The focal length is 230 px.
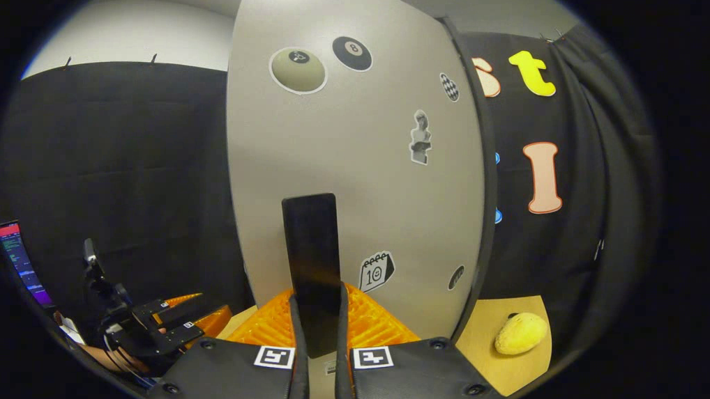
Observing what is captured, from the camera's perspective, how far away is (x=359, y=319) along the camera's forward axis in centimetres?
10.2

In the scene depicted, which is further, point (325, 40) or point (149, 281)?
point (149, 281)

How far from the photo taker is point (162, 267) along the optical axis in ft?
1.535

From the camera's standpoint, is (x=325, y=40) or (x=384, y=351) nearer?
(x=384, y=351)

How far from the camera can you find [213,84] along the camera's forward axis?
1.761 ft

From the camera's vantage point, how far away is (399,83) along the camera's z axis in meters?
0.192

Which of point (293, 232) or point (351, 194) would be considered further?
point (351, 194)

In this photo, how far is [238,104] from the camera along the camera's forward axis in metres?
0.113

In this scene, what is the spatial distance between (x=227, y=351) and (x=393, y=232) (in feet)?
0.535

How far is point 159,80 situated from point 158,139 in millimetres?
225

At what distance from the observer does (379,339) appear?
8.4 centimetres

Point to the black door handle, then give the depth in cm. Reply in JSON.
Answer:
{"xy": [312, 272], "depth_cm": 12.6}

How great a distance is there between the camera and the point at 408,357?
0.064 m

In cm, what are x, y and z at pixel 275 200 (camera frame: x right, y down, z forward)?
(-4.8, 0.1, 13.2)

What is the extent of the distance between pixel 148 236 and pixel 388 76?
698 mm

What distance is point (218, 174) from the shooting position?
1.947ft

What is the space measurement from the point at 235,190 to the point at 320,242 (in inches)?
2.31

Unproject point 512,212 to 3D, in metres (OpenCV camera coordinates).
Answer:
(0.595, 0.043, 0.713)
